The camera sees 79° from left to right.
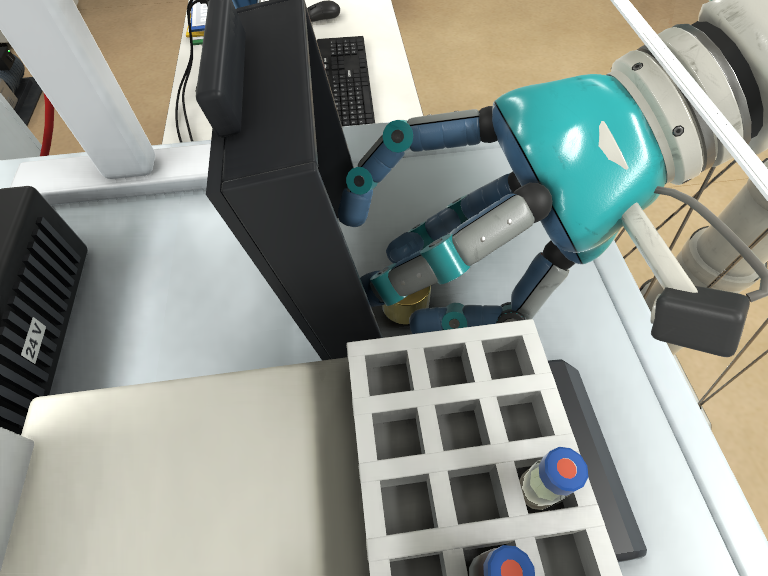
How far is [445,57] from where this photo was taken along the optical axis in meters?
2.621

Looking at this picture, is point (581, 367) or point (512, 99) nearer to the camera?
point (512, 99)

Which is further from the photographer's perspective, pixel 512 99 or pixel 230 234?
pixel 230 234

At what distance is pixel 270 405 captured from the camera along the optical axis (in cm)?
16.9

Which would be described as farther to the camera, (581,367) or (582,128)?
(581,367)

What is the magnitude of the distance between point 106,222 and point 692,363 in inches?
71.60

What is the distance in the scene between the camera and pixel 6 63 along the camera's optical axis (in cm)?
230.1

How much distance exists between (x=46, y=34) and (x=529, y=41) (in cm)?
294.5

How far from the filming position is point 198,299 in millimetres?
291

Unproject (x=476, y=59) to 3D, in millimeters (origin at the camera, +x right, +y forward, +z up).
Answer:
(513, 2606, 1268)

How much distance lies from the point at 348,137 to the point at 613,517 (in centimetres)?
30.3

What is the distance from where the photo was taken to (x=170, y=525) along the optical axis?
14.8cm

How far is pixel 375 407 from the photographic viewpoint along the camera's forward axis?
0.497 feet

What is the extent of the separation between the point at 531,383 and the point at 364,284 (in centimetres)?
8.5

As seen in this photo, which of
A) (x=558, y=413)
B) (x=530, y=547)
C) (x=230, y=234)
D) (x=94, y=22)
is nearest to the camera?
(x=530, y=547)

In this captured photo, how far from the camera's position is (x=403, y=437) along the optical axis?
0.158m

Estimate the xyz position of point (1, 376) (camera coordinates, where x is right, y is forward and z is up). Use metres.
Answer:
(-0.180, 0.220, -0.042)

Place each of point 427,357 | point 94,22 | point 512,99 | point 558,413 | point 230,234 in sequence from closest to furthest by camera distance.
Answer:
point 558,413 < point 427,357 < point 512,99 < point 230,234 < point 94,22

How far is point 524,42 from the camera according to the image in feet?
8.827

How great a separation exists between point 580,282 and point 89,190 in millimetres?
336

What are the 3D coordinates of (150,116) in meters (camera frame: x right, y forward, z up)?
(-1.183, 2.379, 0.869)

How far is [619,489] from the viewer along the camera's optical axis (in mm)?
220

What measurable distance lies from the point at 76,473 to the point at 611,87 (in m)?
0.240
